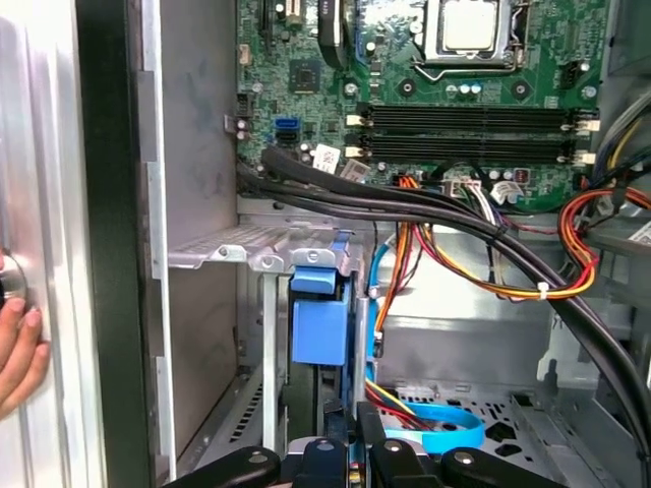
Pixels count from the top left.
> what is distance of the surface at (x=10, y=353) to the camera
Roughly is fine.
34 cm
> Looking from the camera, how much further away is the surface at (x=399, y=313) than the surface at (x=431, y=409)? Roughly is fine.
11 cm
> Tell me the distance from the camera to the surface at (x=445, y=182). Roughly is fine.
27 cm
